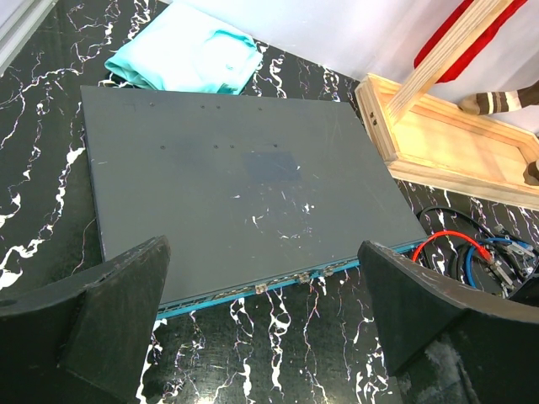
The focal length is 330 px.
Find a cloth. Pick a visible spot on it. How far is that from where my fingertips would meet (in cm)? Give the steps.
Where the fingertips would meet: pixel (266, 247), depth ~ 14.9 cm
Cloth: pixel (188, 50), depth ~ 53.8 cm
Forward = object depth - fingertip depth = 53.8 - 14.9 = 38.9 cm
Right of the fingertips ~ -13.4 cm
Down from the fingertips ~ -27.4 cm
Straight-line distance = sqrt(forward**2 + right**2 + down**2) = sqrt(38.9**2 + (-13.4)**2 + (-27.4)**2) = 49.4 cm
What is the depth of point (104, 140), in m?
0.37
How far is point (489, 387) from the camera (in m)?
0.07
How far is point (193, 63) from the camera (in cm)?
52.7
